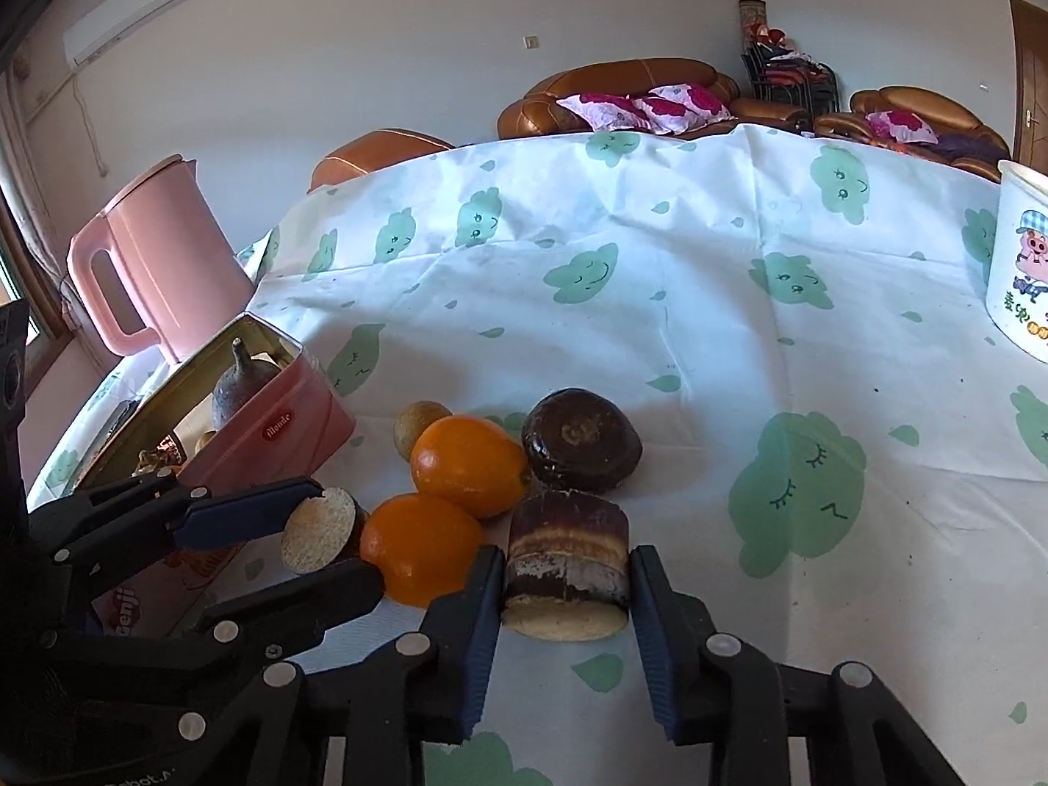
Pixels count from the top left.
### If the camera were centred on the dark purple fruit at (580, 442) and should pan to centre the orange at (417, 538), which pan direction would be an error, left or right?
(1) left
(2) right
2

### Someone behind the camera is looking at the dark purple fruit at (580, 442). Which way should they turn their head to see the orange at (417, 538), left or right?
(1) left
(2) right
1

